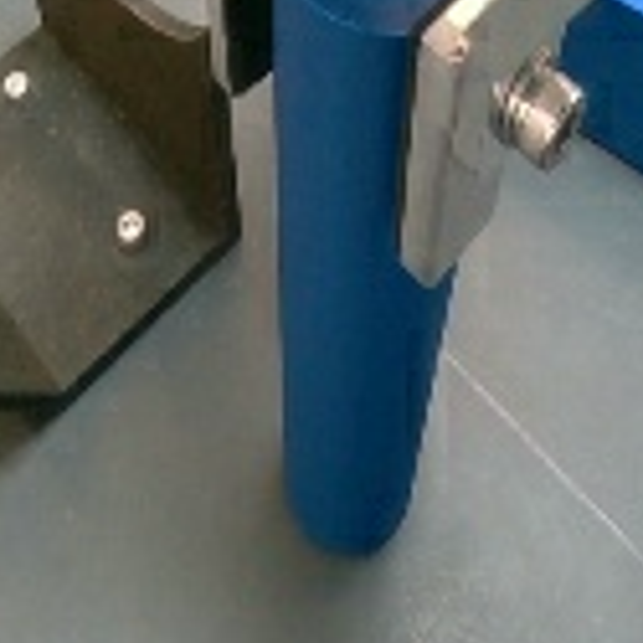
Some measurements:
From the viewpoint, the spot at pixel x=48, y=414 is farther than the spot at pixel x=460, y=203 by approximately 13.4 cm.
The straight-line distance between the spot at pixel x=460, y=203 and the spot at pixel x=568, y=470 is 14.7 cm.
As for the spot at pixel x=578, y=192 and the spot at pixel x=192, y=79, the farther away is the spot at pixel x=578, y=192.
